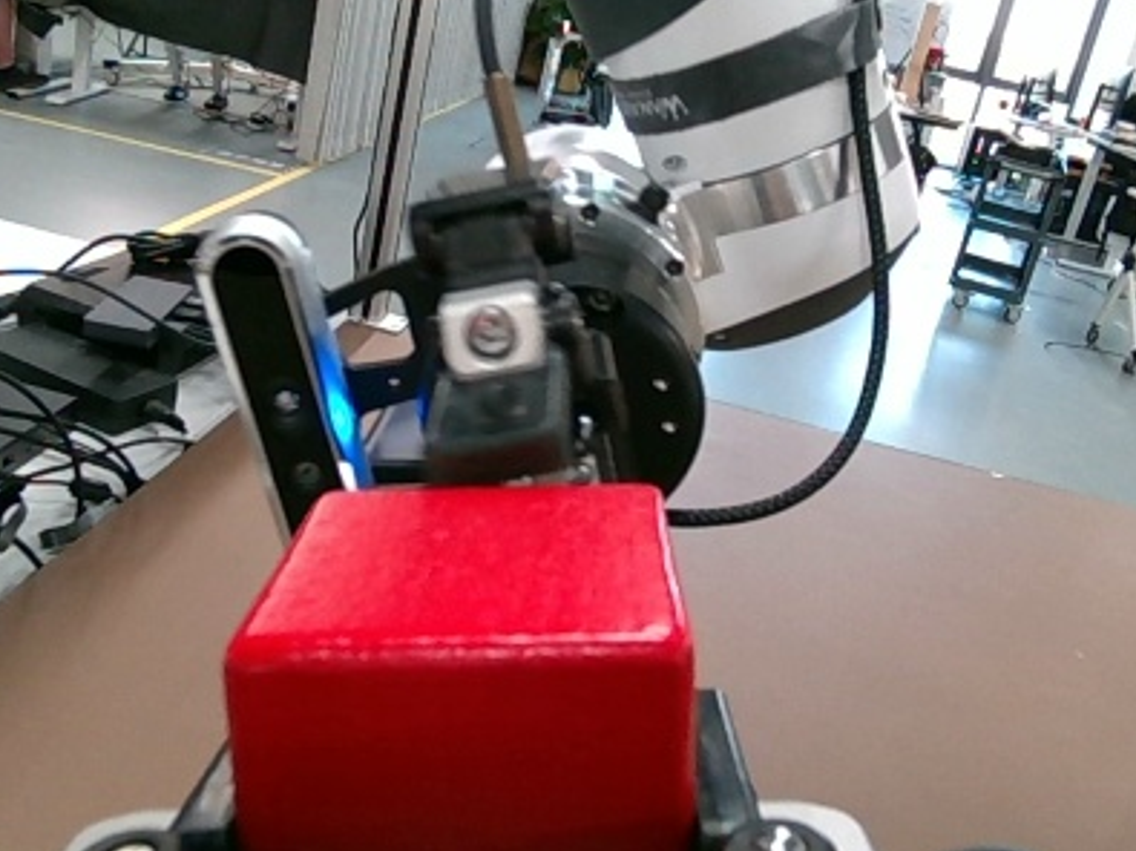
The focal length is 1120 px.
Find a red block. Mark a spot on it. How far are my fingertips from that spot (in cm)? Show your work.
Where the fingertips would meet: at (488, 750), depth ~ 16.4 cm
Red block: at (464, 674), depth ~ 11.9 cm
Ahead = object depth - fingertip depth = 11.9 - 16.4 = -4.5 cm
Right of the fingertips ~ 0.0 cm
Down from the fingertips ~ -2.5 cm
Distance = sqrt(ahead**2 + right**2 + down**2) = sqrt((-4.5)**2 + 0.0**2 + (-2.5)**2) = 5.1 cm
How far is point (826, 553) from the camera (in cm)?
110.7
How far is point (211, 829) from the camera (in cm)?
12.5
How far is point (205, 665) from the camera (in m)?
0.749
